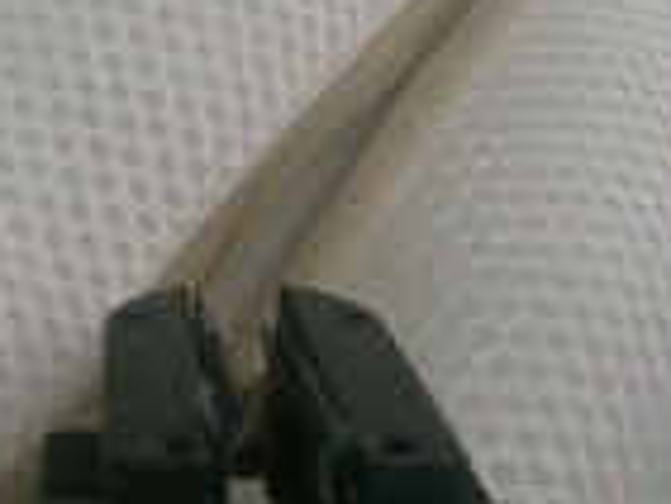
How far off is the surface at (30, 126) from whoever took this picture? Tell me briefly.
About 0.100 meters from the camera.
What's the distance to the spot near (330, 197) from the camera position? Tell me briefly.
Approximately 0.117 meters.
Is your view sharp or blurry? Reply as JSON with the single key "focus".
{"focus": "blurry"}
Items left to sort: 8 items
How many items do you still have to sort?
8 items
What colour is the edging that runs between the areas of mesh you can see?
Beige or tan
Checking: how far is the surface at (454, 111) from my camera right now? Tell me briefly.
Depth: 0.131 meters.
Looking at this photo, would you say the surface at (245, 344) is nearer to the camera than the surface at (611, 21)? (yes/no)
Yes
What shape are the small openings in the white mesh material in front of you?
Roughly oval
